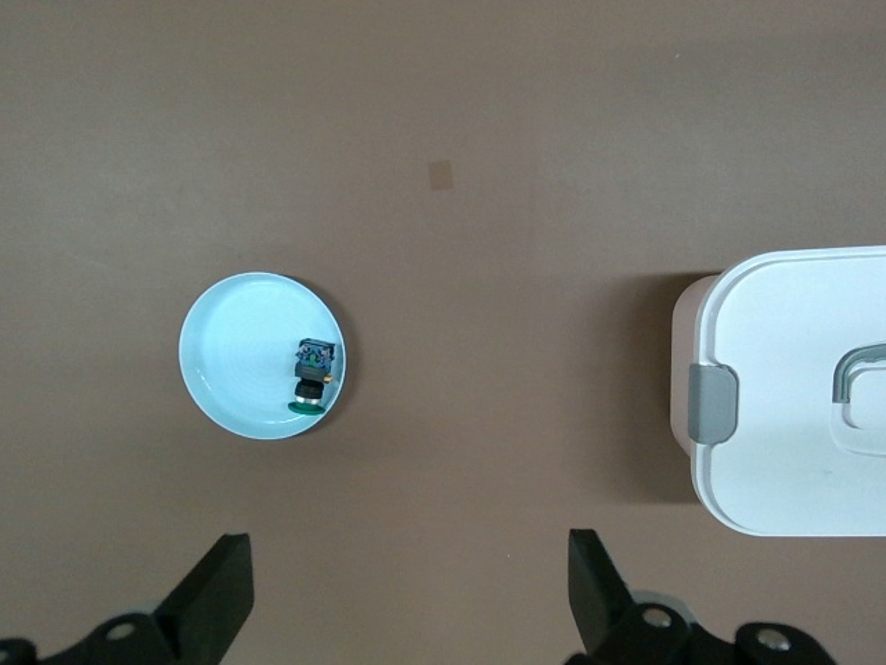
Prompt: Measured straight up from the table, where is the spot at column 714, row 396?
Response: 0.158 metres.

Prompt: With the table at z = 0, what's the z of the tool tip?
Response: 0.432 metres.

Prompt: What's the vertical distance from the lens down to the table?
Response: 0.586 metres.

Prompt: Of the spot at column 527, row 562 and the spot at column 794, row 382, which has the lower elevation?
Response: The spot at column 527, row 562.

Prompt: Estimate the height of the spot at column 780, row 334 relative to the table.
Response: 0.156 metres.

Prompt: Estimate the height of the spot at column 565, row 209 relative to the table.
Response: 0.000 metres.

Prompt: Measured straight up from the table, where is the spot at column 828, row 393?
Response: 0.157 metres.

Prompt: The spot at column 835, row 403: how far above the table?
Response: 0.157 metres.

